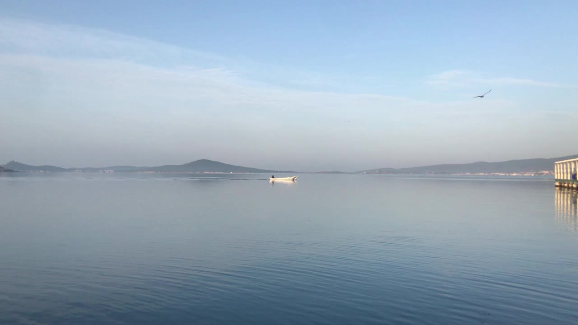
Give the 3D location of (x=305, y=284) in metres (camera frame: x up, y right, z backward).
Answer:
(-3.54, 0.48, -12.44)

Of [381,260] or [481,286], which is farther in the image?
[381,260]

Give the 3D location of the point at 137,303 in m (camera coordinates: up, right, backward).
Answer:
(-3.46, -3.74, -10.52)

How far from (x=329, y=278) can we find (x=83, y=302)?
6802 millimetres

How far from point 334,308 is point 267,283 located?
2.82 m

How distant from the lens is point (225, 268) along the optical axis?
47.2ft

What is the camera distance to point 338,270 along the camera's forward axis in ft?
46.5

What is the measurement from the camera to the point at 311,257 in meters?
16.3

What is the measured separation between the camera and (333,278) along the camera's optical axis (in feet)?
42.9

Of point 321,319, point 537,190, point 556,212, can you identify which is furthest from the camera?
point 537,190

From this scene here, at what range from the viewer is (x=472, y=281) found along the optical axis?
12883mm

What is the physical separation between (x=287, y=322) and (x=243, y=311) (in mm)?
1211

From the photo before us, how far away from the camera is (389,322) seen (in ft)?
30.7

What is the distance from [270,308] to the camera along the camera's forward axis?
1025 cm

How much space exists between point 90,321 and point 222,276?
458 centimetres

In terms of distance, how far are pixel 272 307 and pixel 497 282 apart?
23.0ft

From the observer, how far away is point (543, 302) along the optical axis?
35.6 ft

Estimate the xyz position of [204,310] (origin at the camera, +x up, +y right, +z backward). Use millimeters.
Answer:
(-3493, -1994, -10062)

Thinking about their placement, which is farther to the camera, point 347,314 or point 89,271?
point 89,271

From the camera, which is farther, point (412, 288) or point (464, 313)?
point (412, 288)

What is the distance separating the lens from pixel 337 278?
13117 millimetres

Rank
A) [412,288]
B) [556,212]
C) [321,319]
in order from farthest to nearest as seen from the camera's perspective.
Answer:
1. [556,212]
2. [412,288]
3. [321,319]

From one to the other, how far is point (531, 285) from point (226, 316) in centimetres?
888
